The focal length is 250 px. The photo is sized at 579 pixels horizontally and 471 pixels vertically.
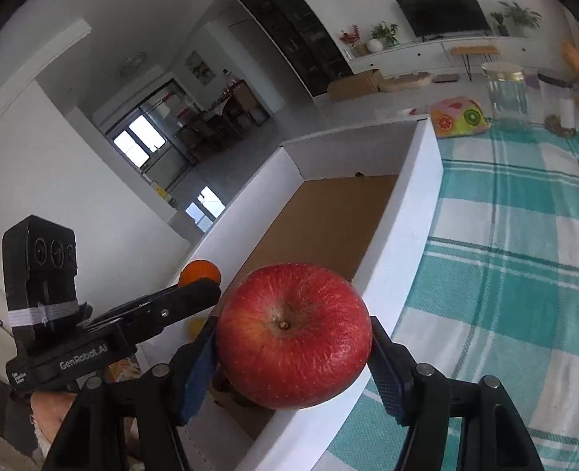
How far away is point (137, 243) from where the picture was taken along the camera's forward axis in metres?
1.732

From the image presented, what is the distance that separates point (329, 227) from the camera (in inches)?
15.08

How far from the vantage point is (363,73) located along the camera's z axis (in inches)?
86.12

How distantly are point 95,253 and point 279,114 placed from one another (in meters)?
3.402

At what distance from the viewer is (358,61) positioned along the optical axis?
227.3 cm

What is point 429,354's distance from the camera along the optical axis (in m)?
0.188

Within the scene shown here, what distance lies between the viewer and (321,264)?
1.113 ft

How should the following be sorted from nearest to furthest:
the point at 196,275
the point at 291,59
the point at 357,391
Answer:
the point at 196,275
the point at 357,391
the point at 291,59

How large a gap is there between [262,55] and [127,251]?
3982 mm

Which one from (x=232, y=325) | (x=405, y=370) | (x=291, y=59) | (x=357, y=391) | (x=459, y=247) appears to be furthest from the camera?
(x=291, y=59)

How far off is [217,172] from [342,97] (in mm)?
1974

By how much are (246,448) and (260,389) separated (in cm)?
20.7

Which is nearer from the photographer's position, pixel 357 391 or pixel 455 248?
pixel 357 391

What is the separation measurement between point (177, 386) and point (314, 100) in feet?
11.961

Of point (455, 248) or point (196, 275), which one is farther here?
point (455, 248)

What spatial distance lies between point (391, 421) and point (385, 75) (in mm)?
3041

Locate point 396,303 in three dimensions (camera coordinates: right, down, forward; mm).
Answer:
(107, 66, 223)

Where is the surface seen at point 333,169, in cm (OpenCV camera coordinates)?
(8.3, -12.7, 45.6)

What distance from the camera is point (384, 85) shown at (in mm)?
2090

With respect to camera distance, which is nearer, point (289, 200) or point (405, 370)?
point (405, 370)

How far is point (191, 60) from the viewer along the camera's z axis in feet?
12.053

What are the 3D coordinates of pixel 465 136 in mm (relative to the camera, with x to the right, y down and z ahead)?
(327, -196, 350)

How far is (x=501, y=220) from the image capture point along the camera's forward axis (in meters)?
0.224
